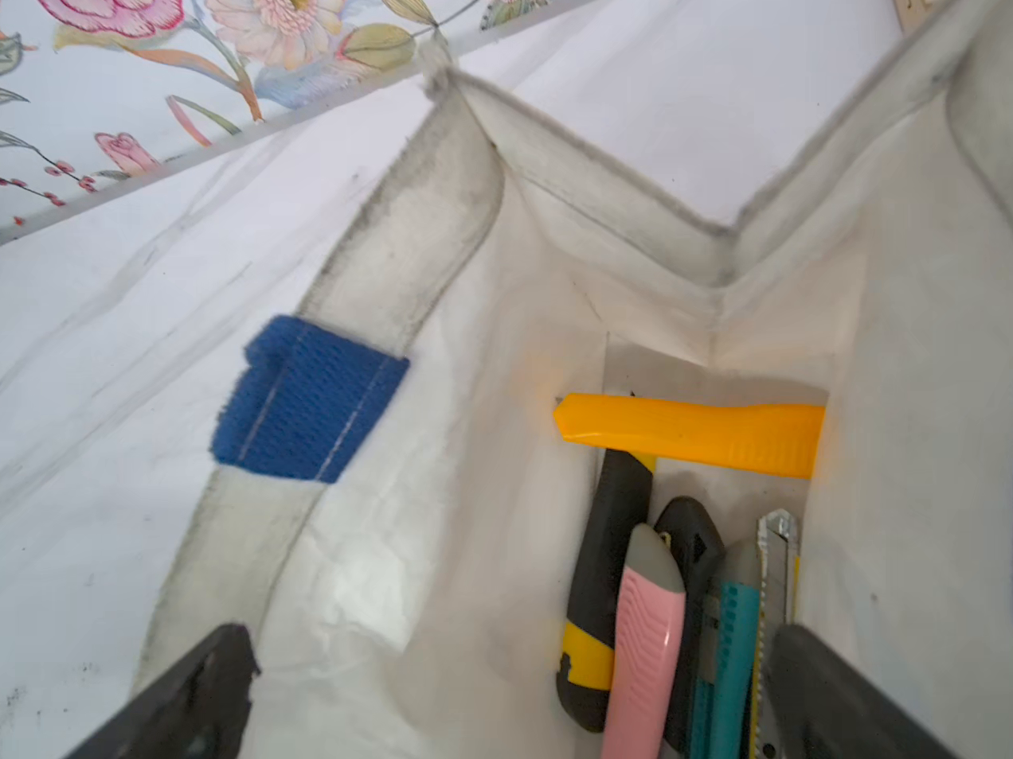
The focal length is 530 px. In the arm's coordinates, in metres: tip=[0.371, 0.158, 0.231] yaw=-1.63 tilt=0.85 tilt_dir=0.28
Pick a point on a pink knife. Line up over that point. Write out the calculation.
Pink knife: pixel (649, 612)
Spot straight below the gripper: (643, 590)
Gap right in the picture ~ 0.003 m
Gap up in the picture ~ -0.009 m
Picture right, in the arm's axes = (cos(yaw), sin(yaw)) = (cos(-1.63), sin(-1.63)) = (-0.059, -0.998)
Picture up, in the arm's axes = (-sin(yaw), cos(yaw)) = (0.998, -0.059)
Move = gap right * picture right + gap up * picture up = 0.003 * (-0.059, -0.998) + (-0.009) * (0.998, -0.059) = (-0.009, -0.002) m
Target = tip + move = (0.371, 0.158) + (-0.009, -0.002) = (0.362, 0.156) m
Length of the move = sqrt((-0.009)**2 + (-0.002)**2) = 0.009 m
Already lined up (within 0.02 m)? 0.009 < 0.02, so yes
